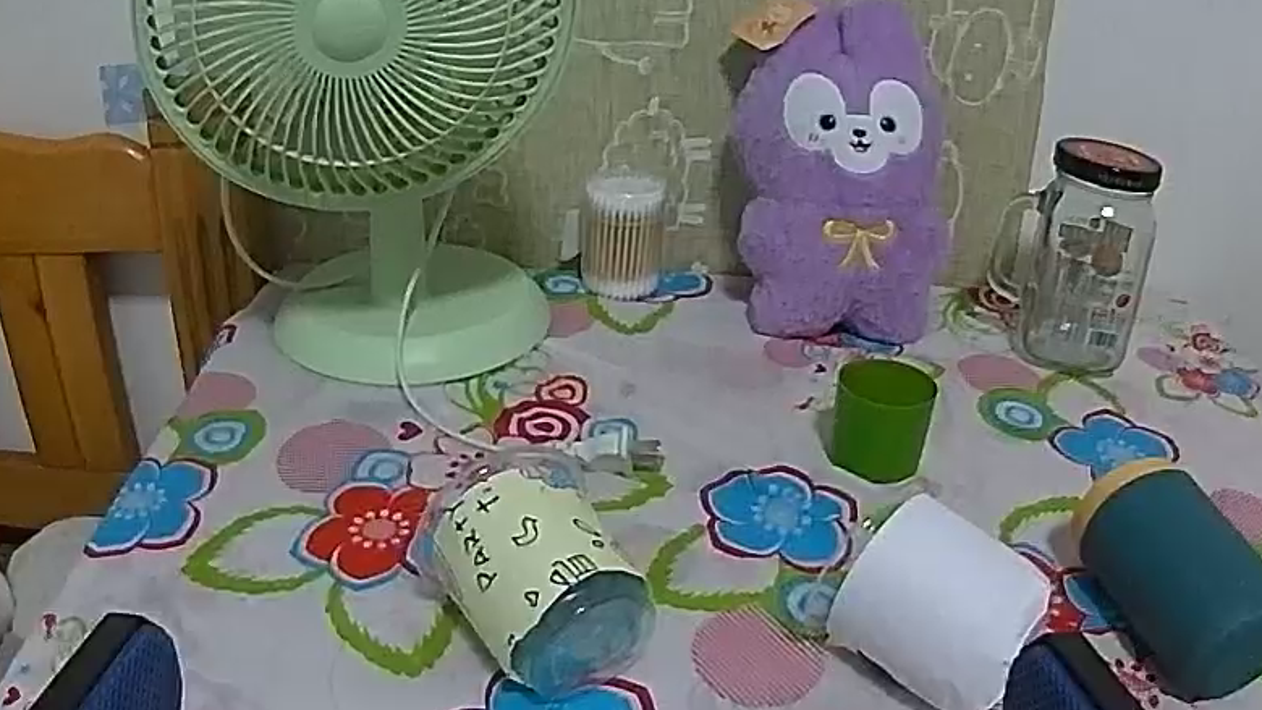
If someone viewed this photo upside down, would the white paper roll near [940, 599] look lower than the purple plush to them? No
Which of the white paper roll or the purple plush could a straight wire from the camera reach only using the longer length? The purple plush
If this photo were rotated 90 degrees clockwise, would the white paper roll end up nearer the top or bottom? Bottom
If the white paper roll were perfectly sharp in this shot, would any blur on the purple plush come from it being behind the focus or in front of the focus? Behind the focus
